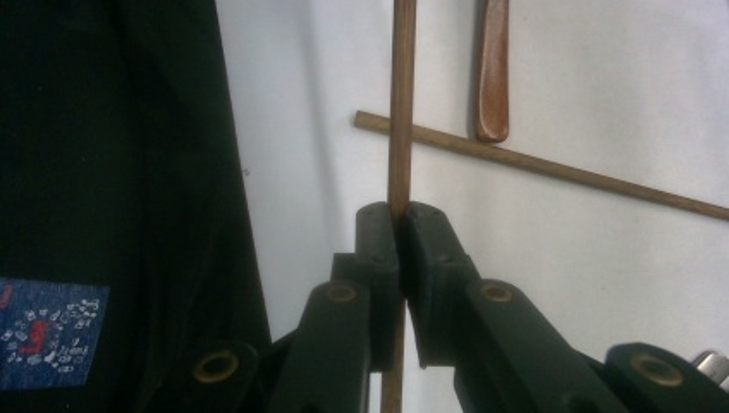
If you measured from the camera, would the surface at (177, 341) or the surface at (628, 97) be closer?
The surface at (628, 97).
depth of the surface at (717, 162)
Roughly 17.5 centimetres.
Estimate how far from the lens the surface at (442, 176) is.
Roughly 17.2 centimetres.
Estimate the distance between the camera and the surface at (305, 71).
Roughly 17.3 centimetres.
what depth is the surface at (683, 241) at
Roughly 17.3 centimetres.
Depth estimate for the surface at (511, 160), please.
Roughly 17.0 centimetres.
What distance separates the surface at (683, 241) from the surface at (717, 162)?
Roughly 4.1 centimetres.
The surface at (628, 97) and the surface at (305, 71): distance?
Roughly 15.3 centimetres.
